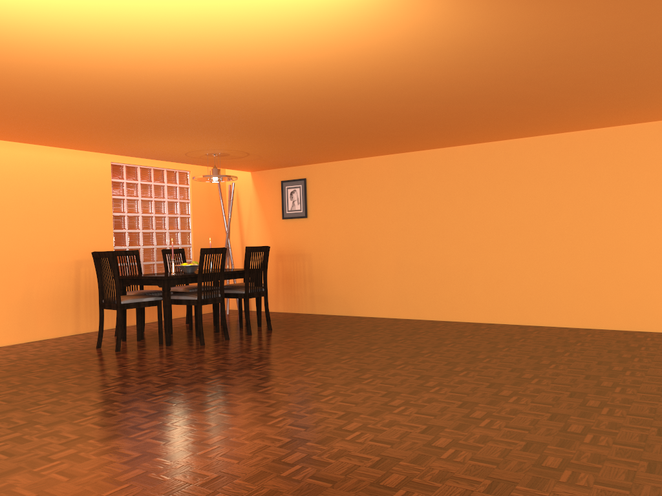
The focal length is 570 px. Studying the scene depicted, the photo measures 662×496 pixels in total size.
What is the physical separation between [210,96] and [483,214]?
3.01 m

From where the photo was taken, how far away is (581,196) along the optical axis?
4966 millimetres

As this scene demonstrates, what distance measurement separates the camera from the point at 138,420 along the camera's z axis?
2.71 meters

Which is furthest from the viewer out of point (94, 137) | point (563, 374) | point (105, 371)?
point (94, 137)

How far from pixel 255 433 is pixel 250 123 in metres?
2.48

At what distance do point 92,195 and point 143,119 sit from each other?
2054 millimetres

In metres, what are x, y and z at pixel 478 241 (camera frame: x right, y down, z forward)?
(1.41, -0.06, 5.48)

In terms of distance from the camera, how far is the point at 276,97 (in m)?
3.53

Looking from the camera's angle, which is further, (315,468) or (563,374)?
(563,374)

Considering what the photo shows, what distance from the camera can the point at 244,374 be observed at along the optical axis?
3592 millimetres

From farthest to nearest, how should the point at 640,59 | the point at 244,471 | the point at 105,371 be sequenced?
the point at 105,371, the point at 640,59, the point at 244,471

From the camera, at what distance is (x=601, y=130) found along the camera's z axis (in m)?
4.87

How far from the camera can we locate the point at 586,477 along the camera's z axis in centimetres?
191

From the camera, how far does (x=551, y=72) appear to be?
10.4ft

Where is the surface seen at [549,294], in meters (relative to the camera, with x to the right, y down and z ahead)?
(1.95, 0.41, 5.13)

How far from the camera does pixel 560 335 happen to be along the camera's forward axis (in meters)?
4.66

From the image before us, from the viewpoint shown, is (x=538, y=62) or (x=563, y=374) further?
(x=563, y=374)

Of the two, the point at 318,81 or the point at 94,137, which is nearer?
the point at 318,81

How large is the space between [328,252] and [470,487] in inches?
184

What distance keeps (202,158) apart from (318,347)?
8.20 ft

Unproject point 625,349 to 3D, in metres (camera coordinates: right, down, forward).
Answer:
(2.07, 0.71, 4.03)

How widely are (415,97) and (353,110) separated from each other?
0.48 m

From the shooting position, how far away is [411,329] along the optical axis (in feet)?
17.2
